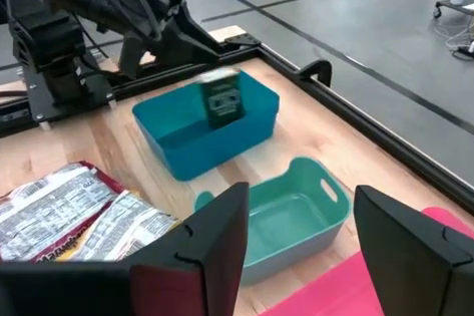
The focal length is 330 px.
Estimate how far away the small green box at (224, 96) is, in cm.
49.9
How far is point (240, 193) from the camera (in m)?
0.10
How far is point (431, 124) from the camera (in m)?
1.98
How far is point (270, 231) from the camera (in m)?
0.38
